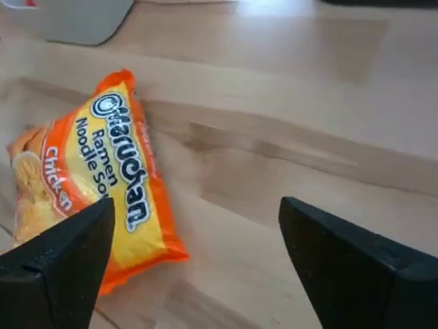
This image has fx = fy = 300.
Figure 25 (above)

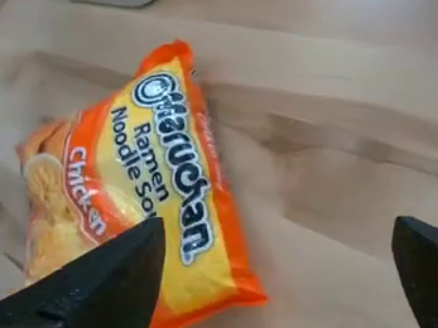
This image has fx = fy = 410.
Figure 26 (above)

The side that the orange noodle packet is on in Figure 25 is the left.
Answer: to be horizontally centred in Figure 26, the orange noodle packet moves right.
